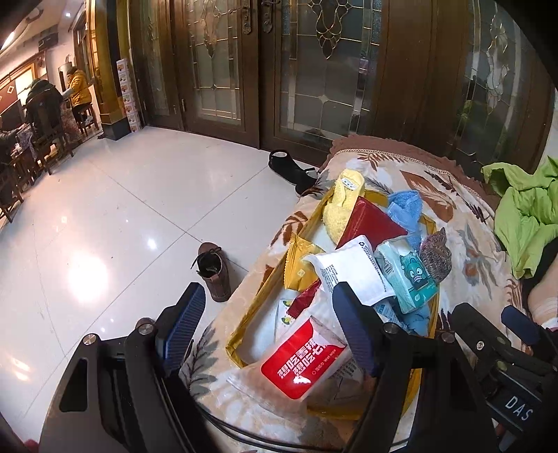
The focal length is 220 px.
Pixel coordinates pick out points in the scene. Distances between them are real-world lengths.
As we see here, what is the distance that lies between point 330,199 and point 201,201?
0.815 m

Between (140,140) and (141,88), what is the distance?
0.647m

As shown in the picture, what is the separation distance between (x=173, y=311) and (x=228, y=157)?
4.374 ft

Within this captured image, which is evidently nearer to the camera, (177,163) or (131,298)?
(131,298)

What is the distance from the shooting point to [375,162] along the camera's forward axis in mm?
442

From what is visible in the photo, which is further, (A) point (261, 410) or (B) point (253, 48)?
(B) point (253, 48)

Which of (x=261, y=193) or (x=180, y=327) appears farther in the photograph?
(x=261, y=193)

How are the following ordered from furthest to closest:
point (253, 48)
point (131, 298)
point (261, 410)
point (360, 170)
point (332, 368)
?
point (253, 48) → point (131, 298) → point (360, 170) → point (261, 410) → point (332, 368)

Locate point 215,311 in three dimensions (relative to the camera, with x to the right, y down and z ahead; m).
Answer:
(-0.174, 0.268, 0.644)

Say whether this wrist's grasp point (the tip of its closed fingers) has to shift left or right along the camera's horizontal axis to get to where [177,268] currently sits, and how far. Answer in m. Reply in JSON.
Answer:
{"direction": "left", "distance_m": 0.346}

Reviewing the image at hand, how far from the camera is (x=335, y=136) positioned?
1.076m

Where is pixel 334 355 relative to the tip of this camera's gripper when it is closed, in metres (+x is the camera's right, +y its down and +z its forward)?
(0.049, 0.059, 0.003)

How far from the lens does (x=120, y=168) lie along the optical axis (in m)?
1.312

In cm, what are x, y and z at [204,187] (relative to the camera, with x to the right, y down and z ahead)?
(-34.4, -21.9, 109.3)

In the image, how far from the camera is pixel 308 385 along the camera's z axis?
119 mm

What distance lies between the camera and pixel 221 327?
22.9 cm

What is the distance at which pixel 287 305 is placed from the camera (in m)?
0.211

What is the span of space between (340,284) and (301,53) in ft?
3.917

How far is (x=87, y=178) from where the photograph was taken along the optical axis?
1.256 meters

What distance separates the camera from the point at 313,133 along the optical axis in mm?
1141

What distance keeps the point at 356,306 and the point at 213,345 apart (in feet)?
0.623

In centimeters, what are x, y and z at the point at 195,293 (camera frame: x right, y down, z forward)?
(-3.7, 3.3, 10.0)

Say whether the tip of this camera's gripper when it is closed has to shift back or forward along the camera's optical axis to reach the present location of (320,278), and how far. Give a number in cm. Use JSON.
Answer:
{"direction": "forward", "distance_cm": 5.6}

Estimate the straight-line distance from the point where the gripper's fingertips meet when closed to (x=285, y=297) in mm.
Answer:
114

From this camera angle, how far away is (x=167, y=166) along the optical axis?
1.272 m

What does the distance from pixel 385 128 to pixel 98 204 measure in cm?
168.0

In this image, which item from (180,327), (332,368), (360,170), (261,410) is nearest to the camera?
(180,327)
